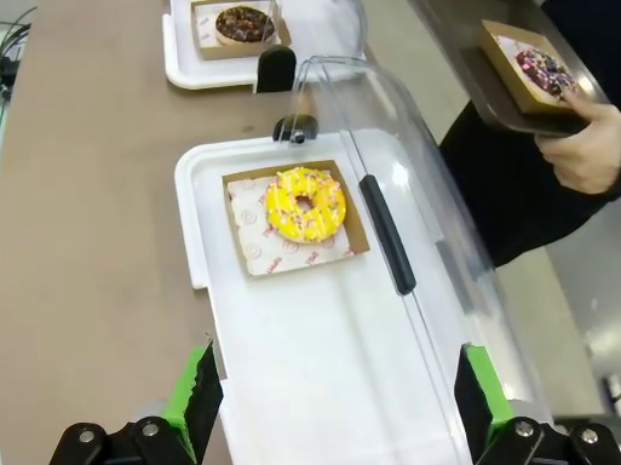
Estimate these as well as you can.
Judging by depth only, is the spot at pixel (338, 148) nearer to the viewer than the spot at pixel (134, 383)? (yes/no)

no

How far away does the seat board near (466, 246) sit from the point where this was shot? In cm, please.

seat board not visible

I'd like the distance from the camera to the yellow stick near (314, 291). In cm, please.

can't see any yellow stick

